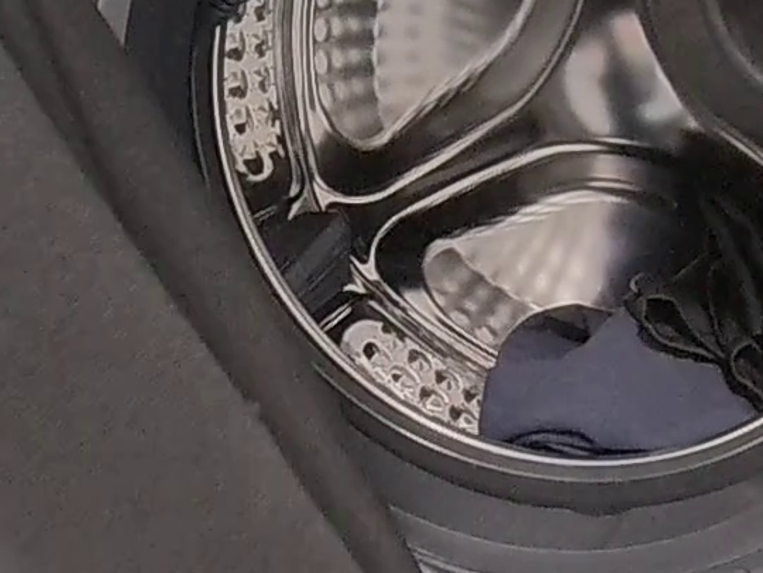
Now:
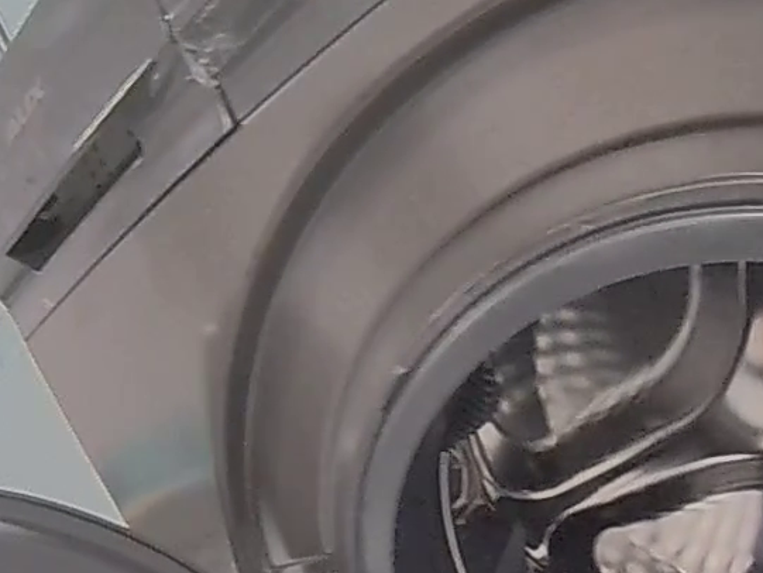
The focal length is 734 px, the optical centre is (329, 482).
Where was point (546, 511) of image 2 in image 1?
[373, 216]
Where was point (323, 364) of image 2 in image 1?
out of view
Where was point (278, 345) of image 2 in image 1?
out of view
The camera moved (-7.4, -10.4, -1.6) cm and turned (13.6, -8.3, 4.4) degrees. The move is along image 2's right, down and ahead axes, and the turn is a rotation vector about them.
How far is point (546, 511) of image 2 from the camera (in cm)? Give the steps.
Match in image 1: (373, 216)
Lens distortion: too large to triangulate
Depth by eye ≈ 60.3 cm
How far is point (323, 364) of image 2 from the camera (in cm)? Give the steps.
Match in image 1: out of view, so can't triangulate
Depth by eye ≈ 29.1 cm
